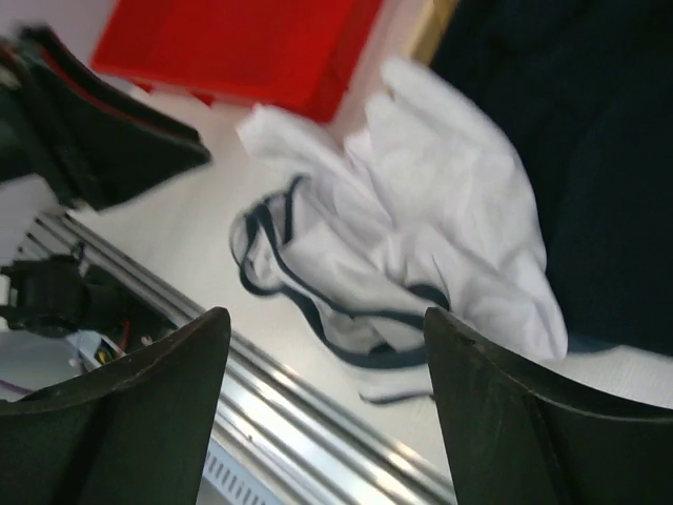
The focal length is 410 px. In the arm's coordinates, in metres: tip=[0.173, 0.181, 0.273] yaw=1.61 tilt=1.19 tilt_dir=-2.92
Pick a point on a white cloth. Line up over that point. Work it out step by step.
White cloth: at (428, 183)
Going straight down, the gripper lands at: (449, 349)
Gap right in the picture ≈ 0.002 m
Gap up in the picture ≈ 0.140 m
Picture right, in the arm's axes = (cos(yaw), sin(yaw)) = (cos(1.61), sin(1.61)) = (-0.039, 0.999)
Picture up, in the arm's axes = (-sin(yaw), cos(yaw)) = (-0.999, -0.039)
Move = gap right × picture right + gap up × picture up = 0.002 × (-0.039, 0.999) + 0.140 × (-0.999, -0.039) = (-0.140, -0.003) m
New position = tip + move = (0.173, 0.181) + (-0.140, -0.003) = (0.033, 0.178) m
Distance to move = √((-0.140)² + (-0.003)²) = 0.140 m
Lined up before the move (within 0.02 m)? 0.140 ≥ 0.02, so no
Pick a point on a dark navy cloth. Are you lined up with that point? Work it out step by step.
Dark navy cloth: at (571, 76)
Going straight down, the gripper lands at: (449, 349)
Gap right in the picture ≈ 0.116 m
Gap up in the picture ≈ 0.176 m
Picture right, in the arm's axes = (cos(yaw), sin(yaw)) = (cos(1.61), sin(1.61)) = (-0.039, 0.999)
Picture up, in the arm's axes = (-sin(yaw), cos(yaw)) = (-0.999, -0.039)
Move = gap right × picture right + gap up × picture up = 0.116 × (-0.039, 0.999) + 0.176 × (-0.999, -0.039) = (-0.180, 0.109) m
New position = tip + move = (0.173, 0.181) + (-0.180, 0.109) = (-0.007, 0.290) m
Distance to move = √((-0.180)² + 0.109²) = 0.210 m
Lined up (within 0.02 m)? 0.210 ≥ 0.02, so no
